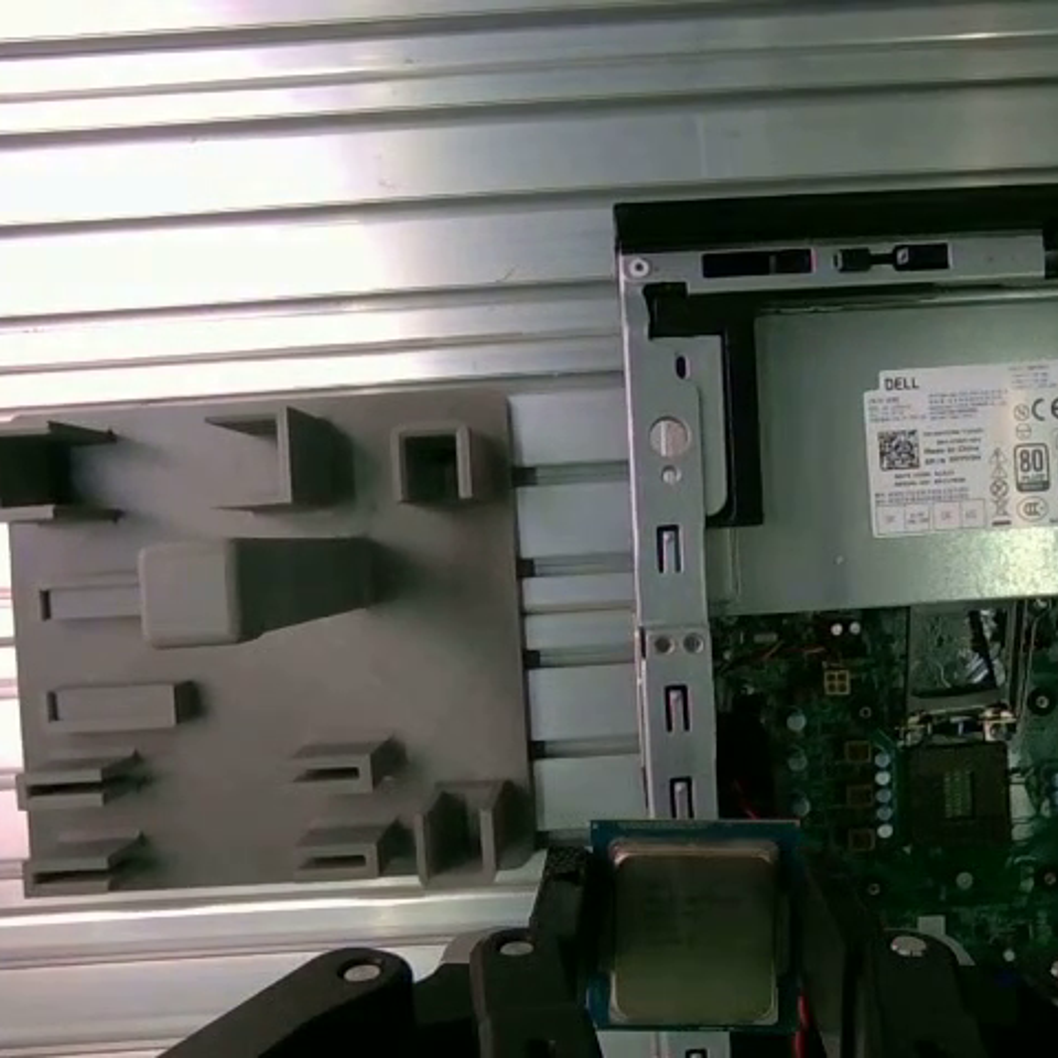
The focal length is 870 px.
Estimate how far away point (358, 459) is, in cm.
37.5
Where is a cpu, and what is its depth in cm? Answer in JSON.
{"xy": [695, 933], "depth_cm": 14.9}
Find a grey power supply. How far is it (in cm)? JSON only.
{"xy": [966, 452], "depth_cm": 22.2}
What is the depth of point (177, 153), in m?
0.379
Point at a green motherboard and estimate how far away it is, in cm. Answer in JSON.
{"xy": [845, 730], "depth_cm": 36.3}
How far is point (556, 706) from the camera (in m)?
0.380
